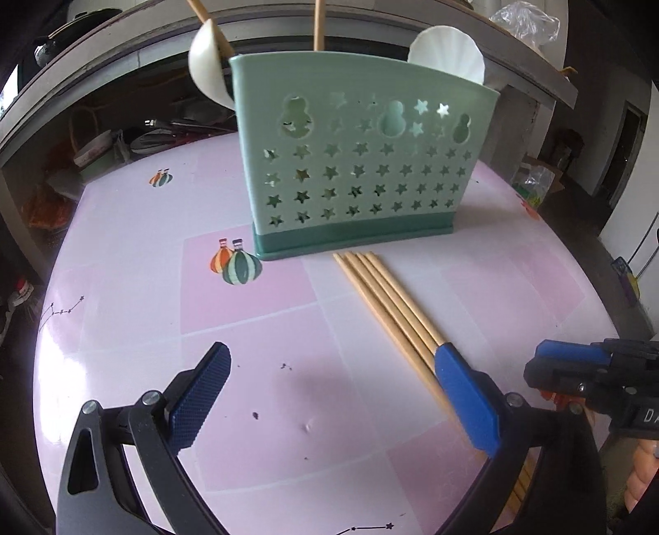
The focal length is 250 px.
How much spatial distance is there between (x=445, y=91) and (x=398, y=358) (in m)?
0.170

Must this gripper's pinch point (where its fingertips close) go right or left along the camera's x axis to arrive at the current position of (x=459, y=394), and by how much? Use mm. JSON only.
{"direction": "right", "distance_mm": 50}

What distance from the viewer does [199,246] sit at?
192 mm

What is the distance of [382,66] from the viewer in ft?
0.324

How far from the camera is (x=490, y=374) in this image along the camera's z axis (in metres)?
0.132

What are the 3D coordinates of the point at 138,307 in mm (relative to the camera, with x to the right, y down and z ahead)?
(-142, 22, 148)

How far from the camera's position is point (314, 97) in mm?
107

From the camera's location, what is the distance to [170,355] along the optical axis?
5.12 inches

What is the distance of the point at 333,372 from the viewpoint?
5.29 inches

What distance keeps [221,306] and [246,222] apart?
0.089 metres

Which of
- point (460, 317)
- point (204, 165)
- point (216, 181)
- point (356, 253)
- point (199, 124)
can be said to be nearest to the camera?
point (460, 317)

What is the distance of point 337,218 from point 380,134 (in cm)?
6.8

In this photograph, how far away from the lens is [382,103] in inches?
4.64

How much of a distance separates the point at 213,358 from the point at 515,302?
0.221 meters

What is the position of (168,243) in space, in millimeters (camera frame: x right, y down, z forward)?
(-144, -31, 192)

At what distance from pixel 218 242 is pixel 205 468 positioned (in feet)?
0.551

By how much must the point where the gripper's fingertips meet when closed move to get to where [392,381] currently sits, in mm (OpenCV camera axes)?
(36, 24, 1)

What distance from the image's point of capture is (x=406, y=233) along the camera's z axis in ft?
0.681

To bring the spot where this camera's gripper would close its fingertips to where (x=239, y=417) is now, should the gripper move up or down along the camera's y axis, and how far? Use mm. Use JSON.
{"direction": "down", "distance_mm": 39}

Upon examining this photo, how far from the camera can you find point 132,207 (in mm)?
227

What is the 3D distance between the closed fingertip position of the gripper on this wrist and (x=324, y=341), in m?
0.016

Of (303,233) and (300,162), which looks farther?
(303,233)

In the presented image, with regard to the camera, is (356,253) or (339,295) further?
(356,253)

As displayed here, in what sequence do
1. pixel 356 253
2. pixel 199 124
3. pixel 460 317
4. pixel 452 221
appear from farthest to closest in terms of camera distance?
pixel 199 124 > pixel 452 221 > pixel 356 253 > pixel 460 317

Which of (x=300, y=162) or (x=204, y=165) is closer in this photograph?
(x=300, y=162)

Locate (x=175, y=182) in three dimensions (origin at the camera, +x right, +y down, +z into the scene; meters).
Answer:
(-0.194, -0.120, 0.260)

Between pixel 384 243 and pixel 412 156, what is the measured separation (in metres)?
0.077
